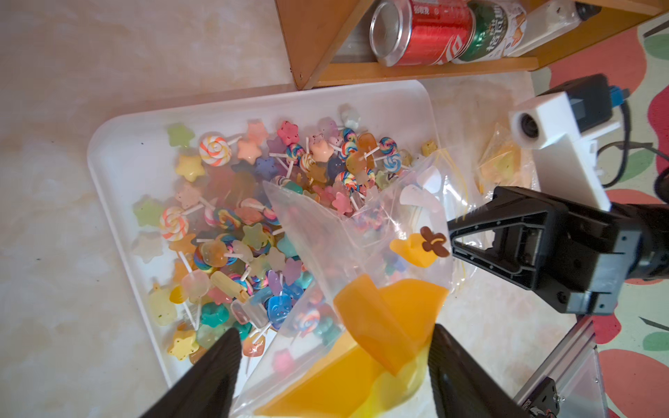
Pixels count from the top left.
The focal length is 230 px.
the candies at (254, 237) camera depth (cm) = 20
the red can at (420, 32) camera range (cm) = 24
the spot at pixel (131, 360)/the spot at pixel (354, 21) closer to camera = spot at pixel (354, 21)
more distant: the spot at pixel (128, 316) or the spot at pixel (459, 303) = spot at pixel (459, 303)
